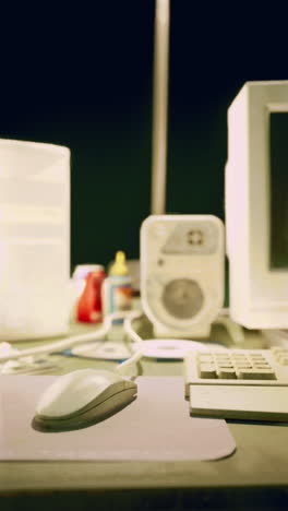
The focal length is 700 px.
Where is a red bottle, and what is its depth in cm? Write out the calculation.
Location: (92, 297)
Endpoints: (86, 322), (99, 264)
Size in pixels = √((99 - 86)² + (322 - 264)²) = 59 px
Actual size ≈ 9.5 cm
Depth = focal length × actual size / size in pixels = 700 × 9.5 / 59 = 112.7 cm
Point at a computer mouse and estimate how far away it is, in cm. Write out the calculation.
Location: (82, 400)
Endpoints: (33, 418), (134, 382)
Size in pixels = √((134 - 33)² + (418 - 382)²) = 107 px
Actual size ≈ 10.3 cm
Depth = focal length × actual size / size in pixels = 700 × 10.3 / 107 = 67.4 cm
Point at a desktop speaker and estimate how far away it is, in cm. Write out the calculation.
Location: (182, 273)
Endpoints: (181, 337), (182, 215)
Size in pixels = √((182 - 181)² + (337 - 215)²) = 122 px
Actual size ≈ 17.5 cm
Depth = focal length × actual size / size in pixels = 700 × 17.5 / 122 = 100.4 cm
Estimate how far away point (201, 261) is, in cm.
100.0
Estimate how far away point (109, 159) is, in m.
1.319
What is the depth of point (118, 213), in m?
1.317
